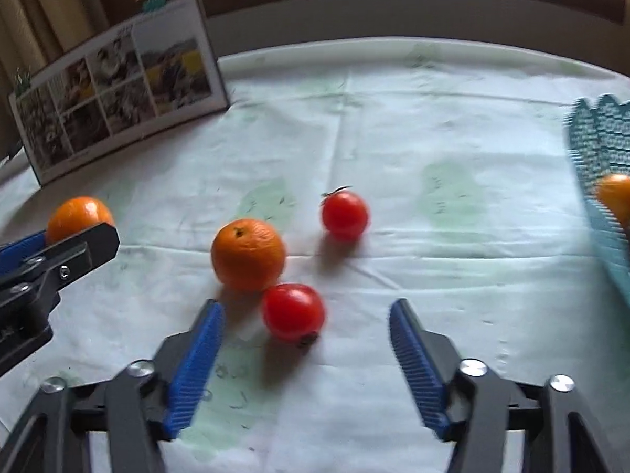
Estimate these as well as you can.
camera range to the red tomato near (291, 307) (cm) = 13.6
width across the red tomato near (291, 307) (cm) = 2.8
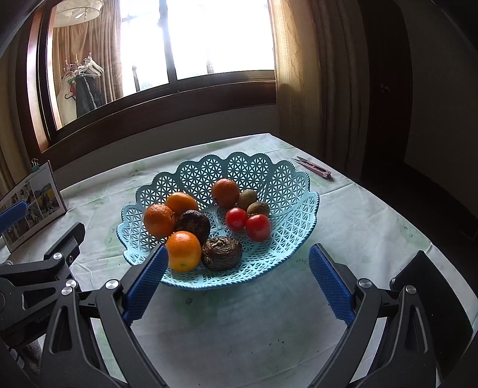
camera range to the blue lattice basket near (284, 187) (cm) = 22.8
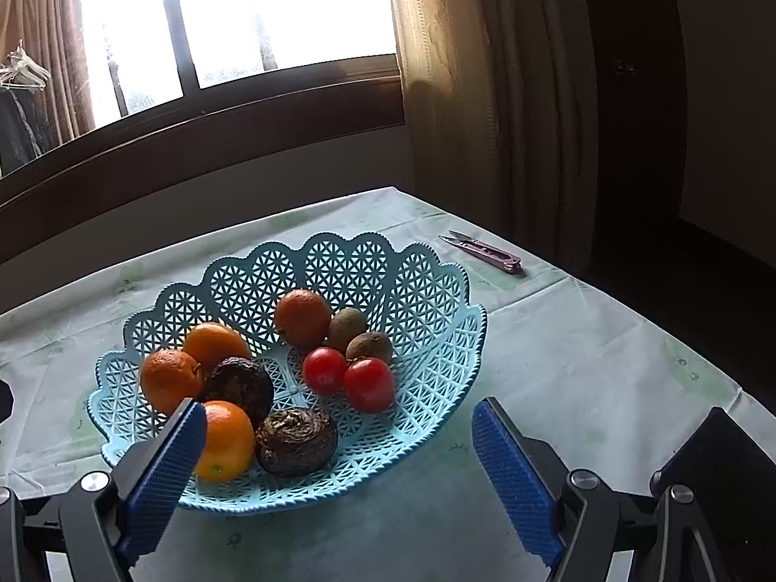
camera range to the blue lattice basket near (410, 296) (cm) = 24.0
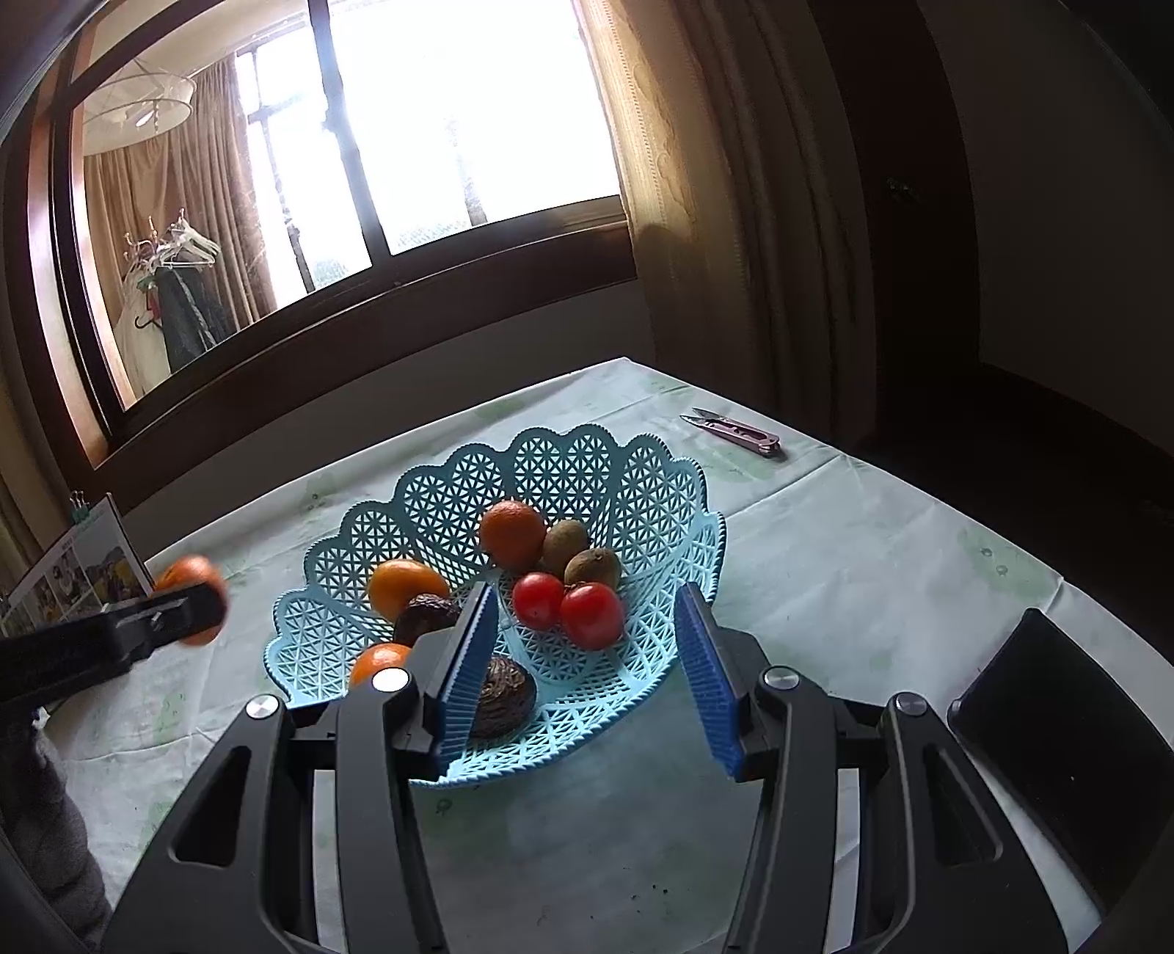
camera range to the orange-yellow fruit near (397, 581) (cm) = 21.1
